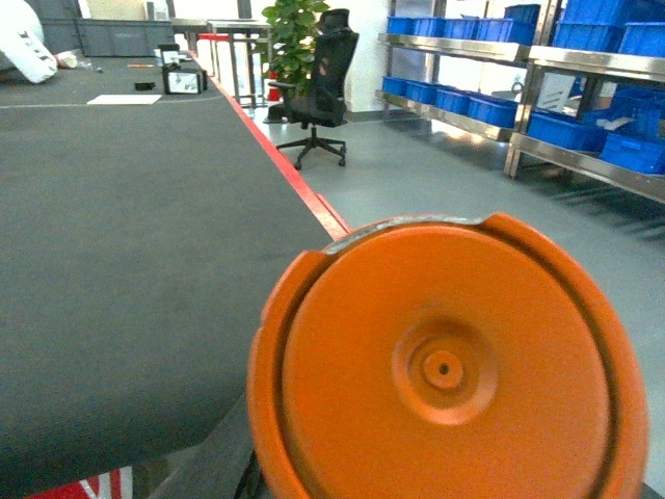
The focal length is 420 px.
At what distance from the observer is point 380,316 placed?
75 mm

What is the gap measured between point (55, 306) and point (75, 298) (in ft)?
0.067

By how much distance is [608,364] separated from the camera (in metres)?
0.067

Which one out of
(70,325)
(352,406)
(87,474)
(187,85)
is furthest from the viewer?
(187,85)

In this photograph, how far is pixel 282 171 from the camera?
0.887m

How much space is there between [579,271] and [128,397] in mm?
401

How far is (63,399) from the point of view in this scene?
0.364 meters

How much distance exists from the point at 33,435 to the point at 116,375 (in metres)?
0.073

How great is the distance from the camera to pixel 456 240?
0.073 metres

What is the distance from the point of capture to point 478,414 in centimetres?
6.8

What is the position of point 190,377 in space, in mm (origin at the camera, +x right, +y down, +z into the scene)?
(-141, 113, 394)

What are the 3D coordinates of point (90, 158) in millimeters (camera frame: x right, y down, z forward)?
(-553, -223, 921)

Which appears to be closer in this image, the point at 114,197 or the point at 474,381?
the point at 474,381

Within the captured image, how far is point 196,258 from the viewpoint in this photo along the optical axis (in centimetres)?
56.7

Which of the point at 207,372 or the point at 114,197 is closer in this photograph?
the point at 207,372

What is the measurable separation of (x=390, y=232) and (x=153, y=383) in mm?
379

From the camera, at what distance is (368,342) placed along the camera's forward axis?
0.243ft

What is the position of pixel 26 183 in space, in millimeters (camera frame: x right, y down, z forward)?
(-595, -144, 789)

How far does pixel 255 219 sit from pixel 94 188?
1.120 feet

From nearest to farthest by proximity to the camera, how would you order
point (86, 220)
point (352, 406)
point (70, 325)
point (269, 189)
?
point (352, 406) → point (70, 325) → point (86, 220) → point (269, 189)

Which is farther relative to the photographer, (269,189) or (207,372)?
(269,189)

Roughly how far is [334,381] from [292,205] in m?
0.670

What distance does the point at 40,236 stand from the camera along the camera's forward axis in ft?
1.991
